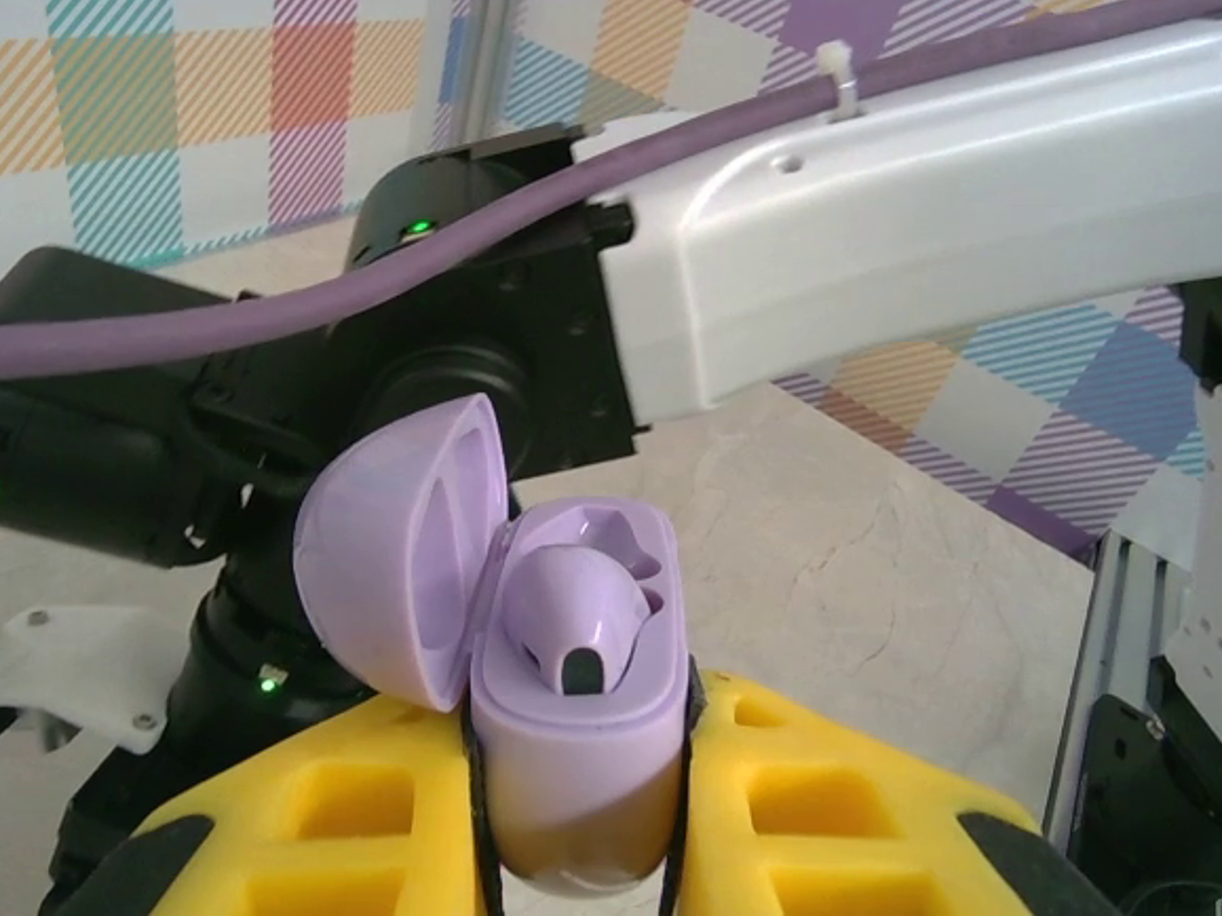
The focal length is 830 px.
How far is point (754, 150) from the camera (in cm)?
17.1
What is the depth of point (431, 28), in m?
0.812
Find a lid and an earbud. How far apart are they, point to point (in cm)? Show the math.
Lid: pixel (404, 516), depth ≈ 6.9 cm
Earbud: pixel (577, 611), depth ≈ 7.1 cm
Gap in the image plane ≈ 1.7 cm
Depth gap = 7.1 − 6.9 = 0.2 cm
Total distance = √(gap in the image plane² + depth gap²) = √(1.7² + 0.2²) = 1.7 cm
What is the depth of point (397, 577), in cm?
6.6
